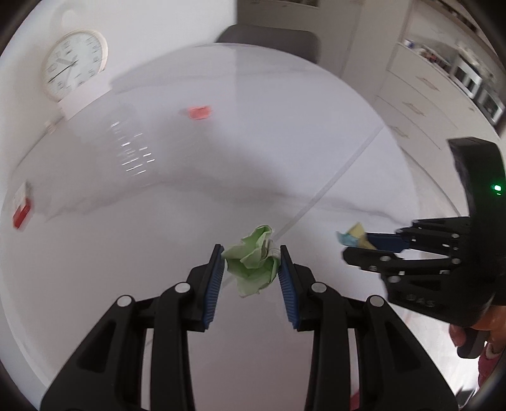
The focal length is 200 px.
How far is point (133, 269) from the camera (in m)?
0.22
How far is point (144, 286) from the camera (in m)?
0.21
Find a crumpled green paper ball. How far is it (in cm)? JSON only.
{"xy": [253, 264], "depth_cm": 11.6}
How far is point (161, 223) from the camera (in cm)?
25.0
